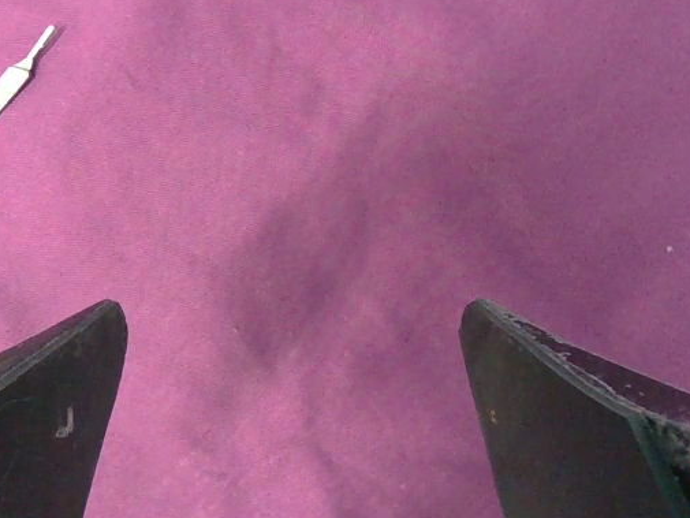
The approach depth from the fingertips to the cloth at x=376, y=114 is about 0.093 meters.
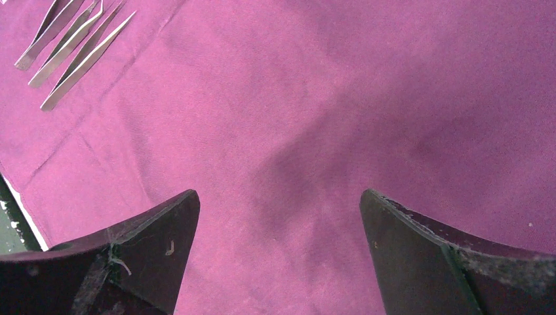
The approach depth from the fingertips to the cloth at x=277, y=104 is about 0.080 meters.
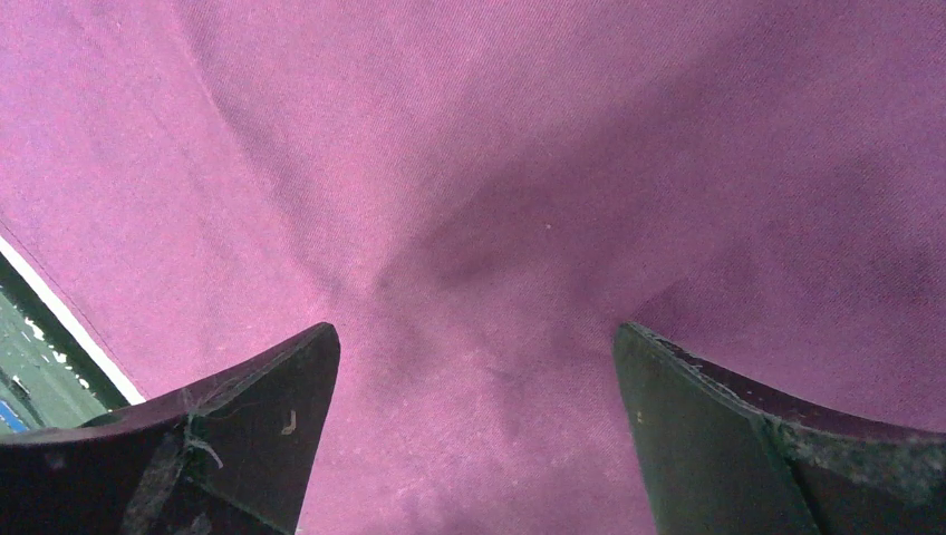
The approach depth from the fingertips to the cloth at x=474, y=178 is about 0.036 meters.
